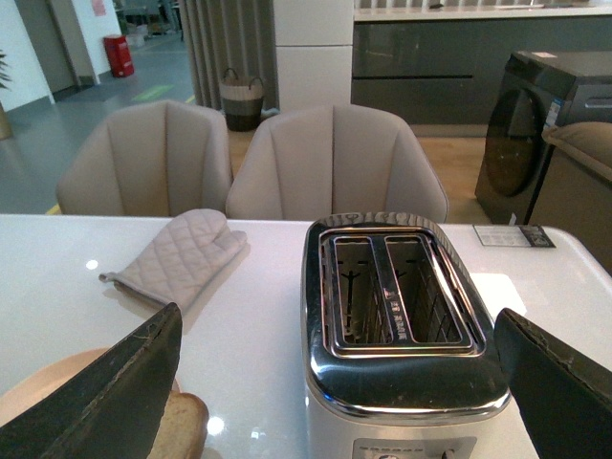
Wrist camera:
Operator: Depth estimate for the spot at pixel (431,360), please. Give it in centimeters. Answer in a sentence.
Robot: From the lens, the spot at pixel (431,360) is about 27.0 cm away.
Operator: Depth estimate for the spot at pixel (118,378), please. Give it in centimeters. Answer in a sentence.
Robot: From the lens, the spot at pixel (118,378) is about 7.1 cm away.
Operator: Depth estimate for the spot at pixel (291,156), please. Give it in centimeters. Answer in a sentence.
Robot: From the lens, the spot at pixel (291,156) is about 91.0 cm away.
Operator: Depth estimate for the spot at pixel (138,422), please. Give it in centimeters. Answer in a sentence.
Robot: From the lens, the spot at pixel (138,422) is about 7.8 cm away.
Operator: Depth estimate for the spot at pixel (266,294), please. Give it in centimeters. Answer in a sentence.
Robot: From the lens, the spot at pixel (266,294) is about 61.2 cm away.
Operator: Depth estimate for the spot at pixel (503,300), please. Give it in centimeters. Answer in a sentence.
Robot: From the lens, the spot at pixel (503,300) is about 59.9 cm away.
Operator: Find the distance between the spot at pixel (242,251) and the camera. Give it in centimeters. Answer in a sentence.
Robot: The z-distance from the camera to the spot at pixel (242,251) is 71.3 cm.
